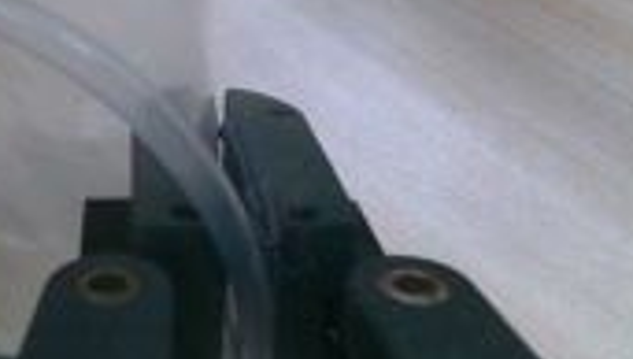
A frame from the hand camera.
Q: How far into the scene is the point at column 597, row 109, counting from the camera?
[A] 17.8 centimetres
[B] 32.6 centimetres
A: A
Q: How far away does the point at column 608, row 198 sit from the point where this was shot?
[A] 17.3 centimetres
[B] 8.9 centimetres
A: A
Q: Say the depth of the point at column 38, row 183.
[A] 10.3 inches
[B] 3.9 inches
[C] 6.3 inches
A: C
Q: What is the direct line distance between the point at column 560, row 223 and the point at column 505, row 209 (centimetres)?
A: 1.0 centimetres
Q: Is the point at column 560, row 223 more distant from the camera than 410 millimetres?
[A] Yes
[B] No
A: B
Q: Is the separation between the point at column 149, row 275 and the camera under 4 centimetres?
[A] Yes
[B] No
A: B
